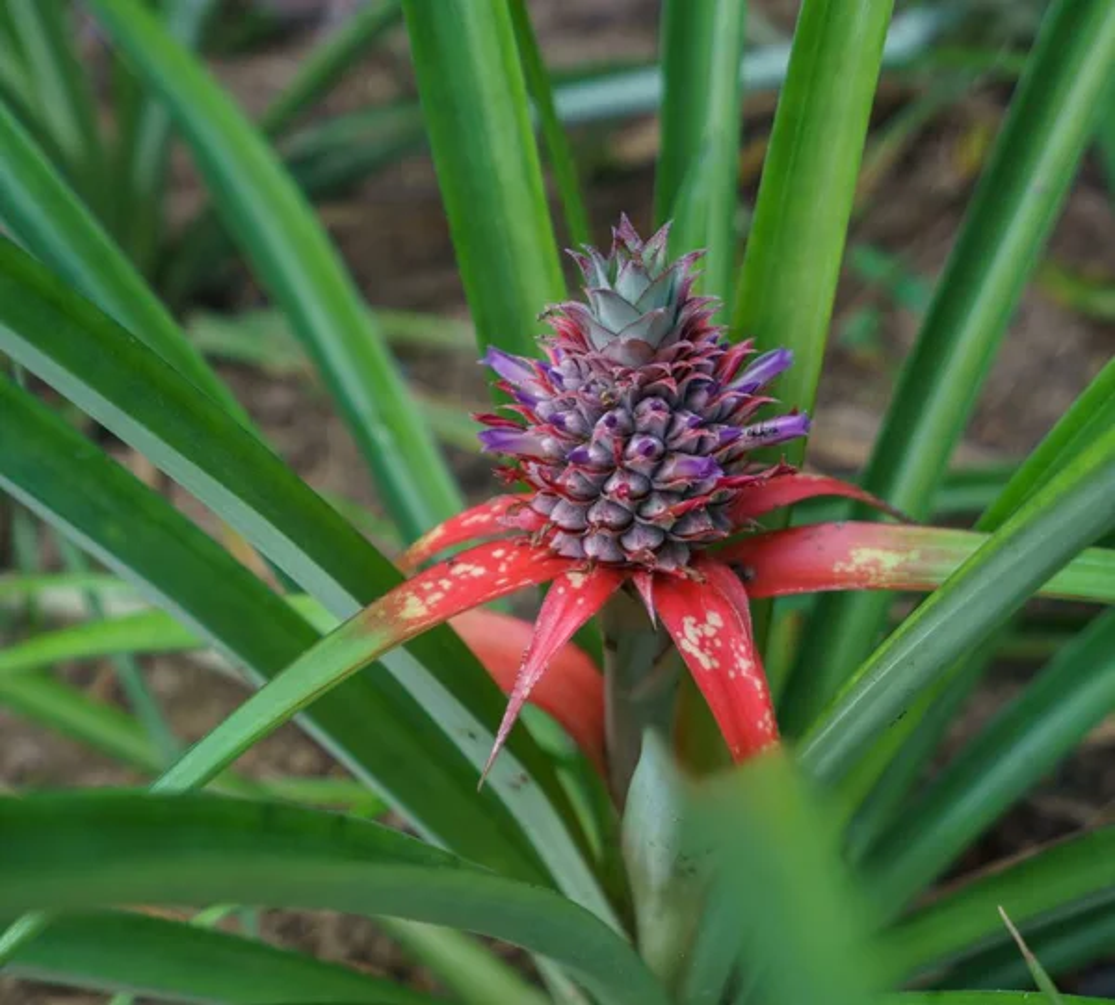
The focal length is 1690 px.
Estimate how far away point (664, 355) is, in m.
0.51
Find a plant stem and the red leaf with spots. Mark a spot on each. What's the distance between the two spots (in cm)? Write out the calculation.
Plant stem: pixel (634, 686), depth: about 55.2 cm
Red leaf with spots: pixel (848, 558), depth: about 51.0 cm
Offset in the image plane: about 7.6 cm
Depth offset = 55.2 - 51.0 = 4.2 cm
Distance = sqrt(offset in the image plane^2 + depth offset^2) = sqrt(7.6^2 + 4.2^2) = 8.7 cm
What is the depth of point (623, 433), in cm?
50.6
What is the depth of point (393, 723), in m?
0.57
